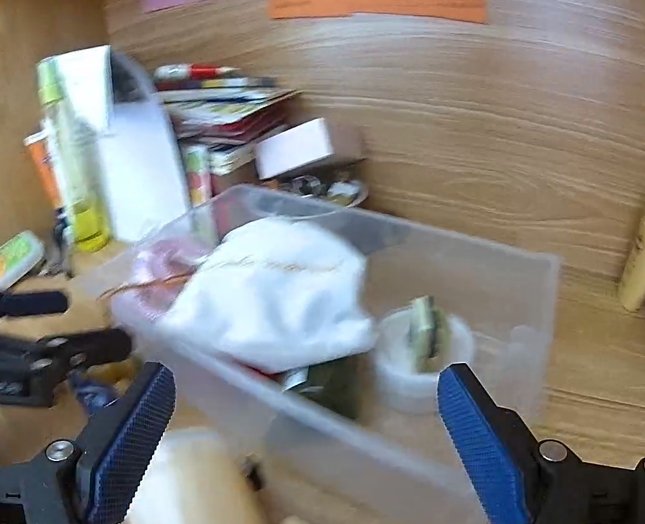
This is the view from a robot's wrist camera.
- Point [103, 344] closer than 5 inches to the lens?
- no
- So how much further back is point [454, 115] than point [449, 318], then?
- approximately 3.3 inches
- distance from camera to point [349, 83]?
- approximately 13.3 inches
